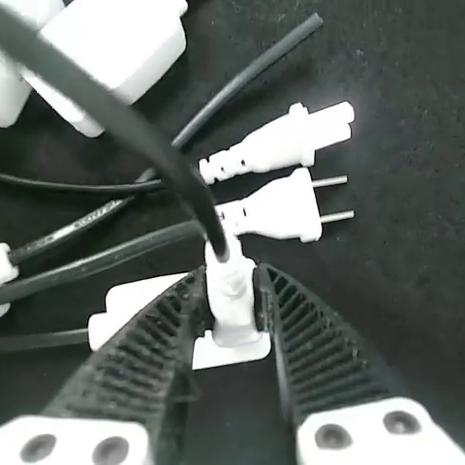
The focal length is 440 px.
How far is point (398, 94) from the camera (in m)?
0.15
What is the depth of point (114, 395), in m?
0.09
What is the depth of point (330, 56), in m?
0.15
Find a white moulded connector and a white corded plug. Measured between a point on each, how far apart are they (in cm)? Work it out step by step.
White moulded connector: pixel (284, 141), depth ~ 13.6 cm
White corded plug: pixel (231, 295), depth ~ 12.1 cm
Gap in the image plane ~ 4.8 cm
Depth gap = 13.6 - 12.1 = 1.5 cm
Distance = sqrt(gap in the image plane**2 + depth gap**2) = sqrt(4.8**2 + 1.5**2) = 5.0 cm
